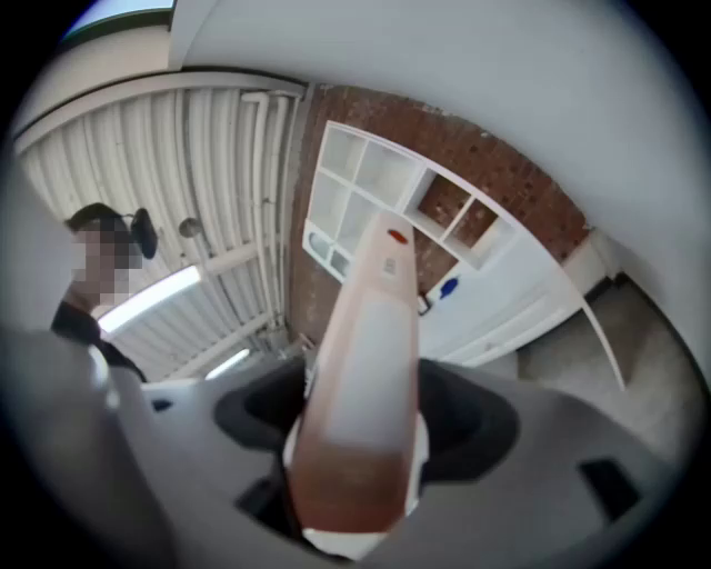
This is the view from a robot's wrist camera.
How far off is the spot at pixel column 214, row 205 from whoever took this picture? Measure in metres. 1.349 metres
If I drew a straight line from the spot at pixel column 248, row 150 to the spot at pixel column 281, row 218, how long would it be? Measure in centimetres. 81.9 centimetres
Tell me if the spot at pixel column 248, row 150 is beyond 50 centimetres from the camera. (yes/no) yes
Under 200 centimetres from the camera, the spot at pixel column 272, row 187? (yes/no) yes
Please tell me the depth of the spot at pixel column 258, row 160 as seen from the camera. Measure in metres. 1.097 metres
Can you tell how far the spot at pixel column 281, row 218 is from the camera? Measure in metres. 1.816 metres
